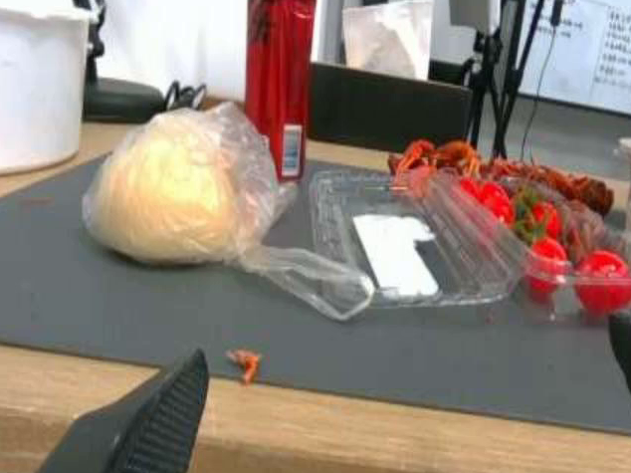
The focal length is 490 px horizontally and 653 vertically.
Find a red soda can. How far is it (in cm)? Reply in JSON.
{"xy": [281, 13], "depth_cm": 38.7}
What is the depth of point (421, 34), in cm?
67.0
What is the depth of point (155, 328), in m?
0.217
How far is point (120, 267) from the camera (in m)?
0.259
